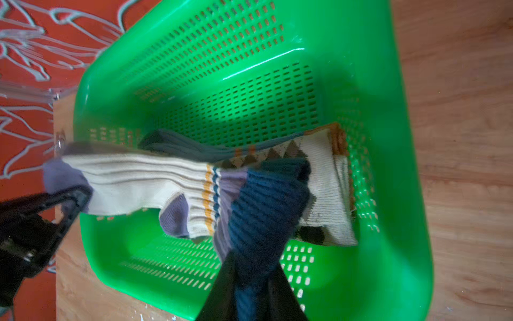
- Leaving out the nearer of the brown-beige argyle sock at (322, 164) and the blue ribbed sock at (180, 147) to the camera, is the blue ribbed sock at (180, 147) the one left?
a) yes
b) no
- a
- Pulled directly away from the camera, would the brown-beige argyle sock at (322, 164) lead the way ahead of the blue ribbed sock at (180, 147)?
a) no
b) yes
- a
